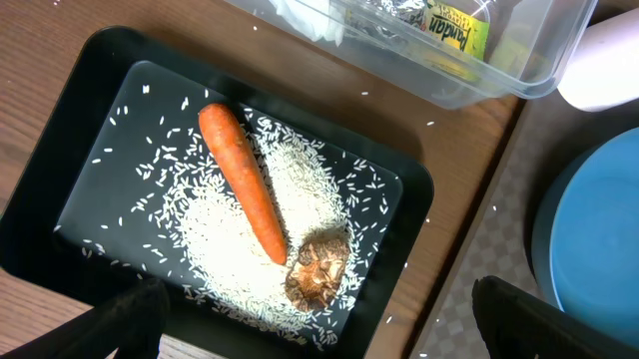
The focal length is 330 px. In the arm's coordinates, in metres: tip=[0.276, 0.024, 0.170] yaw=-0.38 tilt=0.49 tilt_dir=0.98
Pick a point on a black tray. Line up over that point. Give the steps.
Black tray: at (125, 61)
Going straight down, the gripper lands at: (296, 224)
Error right in the image ≈ -0.137 m
Error up in the image ≈ 0.129 m
Image right, in the arm's axes = (cos(yaw), sin(yaw)) = (cos(-0.38), sin(-0.38)) = (0.929, -0.371)
Image up, in the arm's axes = (-sin(yaw), cos(yaw)) = (0.371, 0.929)
Move = error right × image right + error up × image up = -0.137 × (0.929, -0.371) + 0.129 × (0.371, 0.929) = (-0.079, 0.171) m
Goal = tip + move = (0.276, 0.024) + (-0.079, 0.171) = (0.197, 0.195) m
Distance to move = √((-0.079)² + 0.171²) = 0.188 m
Already lined up (within 0.02 m)? 0.188 ≥ 0.02, so no
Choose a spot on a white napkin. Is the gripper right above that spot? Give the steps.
White napkin: at (320, 25)
Going straight down, the gripper lands at: (296, 224)
Error right in the image ≈ 0.014 m
Error up in the image ≈ 0.148 m
Image right, in the arm's axes = (cos(yaw), sin(yaw)) = (cos(-0.38), sin(-0.38)) = (0.929, -0.371)
Image up, in the arm's axes = (-sin(yaw), cos(yaw)) = (0.371, 0.929)
Move = error right × image right + error up × image up = 0.014 × (0.929, -0.371) + 0.148 × (0.371, 0.929) = (0.068, 0.132) m
Goal = tip + move = (0.276, 0.024) + (0.068, 0.132) = (0.344, 0.156) m
Distance to move = √(0.068² + 0.132²) = 0.148 m
Lined up (within 0.02 m)? 0.148 ≥ 0.02, so no
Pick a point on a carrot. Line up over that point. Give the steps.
Carrot: at (221, 129)
Going straight down, the gripper lands at: (296, 224)
Error right in the image ≈ -0.058 m
Error up in the image ≈ 0.074 m
Image right, in the arm's axes = (cos(yaw), sin(yaw)) = (cos(-0.38), sin(-0.38)) = (0.929, -0.371)
Image up, in the arm's axes = (-sin(yaw), cos(yaw)) = (0.371, 0.929)
Move = error right × image right + error up × image up = -0.058 × (0.929, -0.371) + 0.074 × (0.371, 0.929) = (-0.026, 0.090) m
Goal = tip + move = (0.276, 0.024) + (-0.026, 0.090) = (0.250, 0.114) m
Distance to move = √((-0.026)² + 0.090²) = 0.094 m
Already lined up (within 0.02 m)? 0.094 ≥ 0.02, so no
